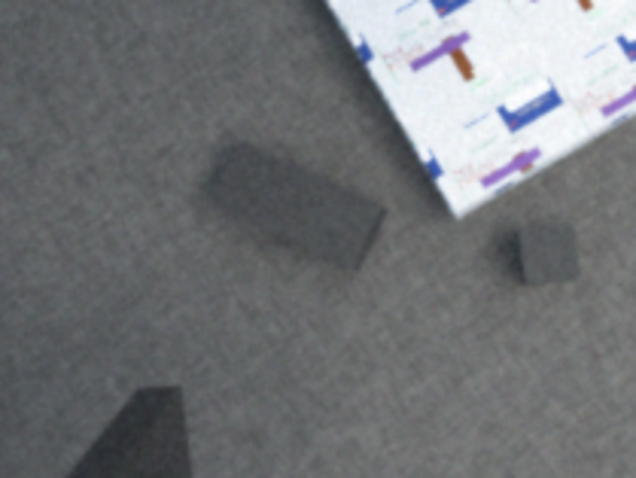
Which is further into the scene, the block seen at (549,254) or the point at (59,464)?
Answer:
point at (59,464)
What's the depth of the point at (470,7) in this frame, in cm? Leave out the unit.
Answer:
39.7
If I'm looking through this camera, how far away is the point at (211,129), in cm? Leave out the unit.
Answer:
44.8
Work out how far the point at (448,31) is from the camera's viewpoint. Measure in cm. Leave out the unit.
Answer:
39.8
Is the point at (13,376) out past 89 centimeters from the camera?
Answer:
no
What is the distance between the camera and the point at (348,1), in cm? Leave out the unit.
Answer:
40.9
